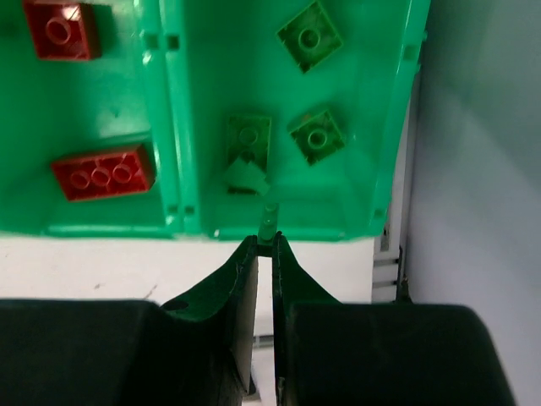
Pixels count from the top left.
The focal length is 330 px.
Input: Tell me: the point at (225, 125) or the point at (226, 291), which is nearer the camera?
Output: The point at (226, 291).
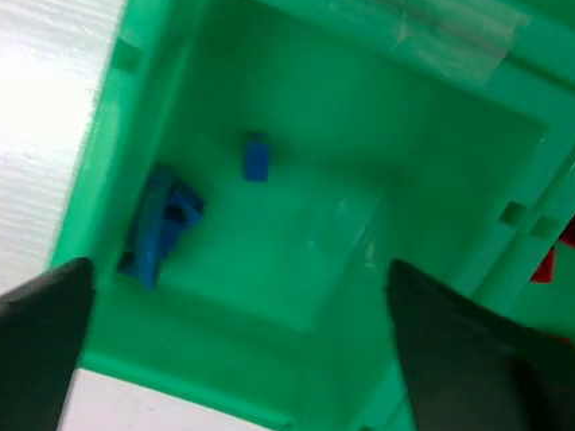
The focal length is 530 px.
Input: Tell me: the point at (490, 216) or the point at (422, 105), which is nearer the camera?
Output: The point at (490, 216).
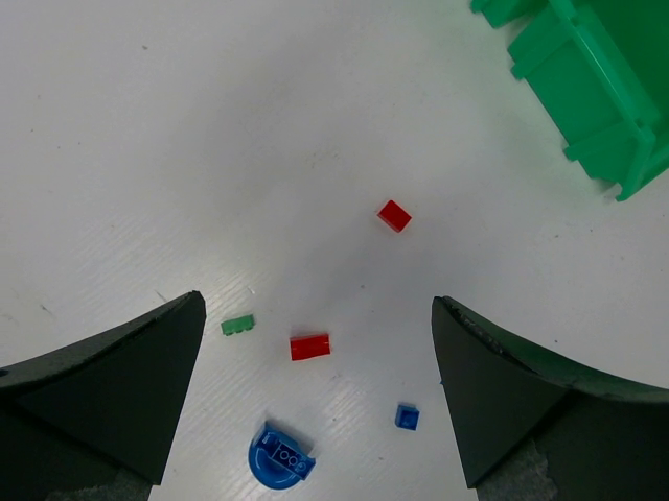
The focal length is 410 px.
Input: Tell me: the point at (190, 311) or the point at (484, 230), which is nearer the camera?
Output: The point at (190, 311).
